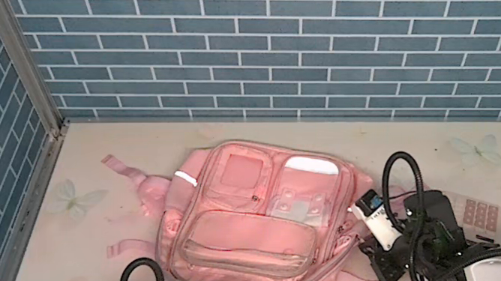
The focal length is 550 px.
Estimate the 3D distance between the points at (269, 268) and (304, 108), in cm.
49.1
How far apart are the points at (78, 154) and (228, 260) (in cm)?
48.8
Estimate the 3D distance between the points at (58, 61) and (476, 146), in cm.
90.2
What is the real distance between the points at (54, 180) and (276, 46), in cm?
53.2
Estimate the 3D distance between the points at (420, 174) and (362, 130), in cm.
49.7
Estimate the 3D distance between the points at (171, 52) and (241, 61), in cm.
14.3
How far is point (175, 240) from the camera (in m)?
0.97
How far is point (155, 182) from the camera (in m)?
1.09
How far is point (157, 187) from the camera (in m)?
1.08
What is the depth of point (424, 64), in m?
1.15
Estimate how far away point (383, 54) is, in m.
1.13
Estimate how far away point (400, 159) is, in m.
0.77
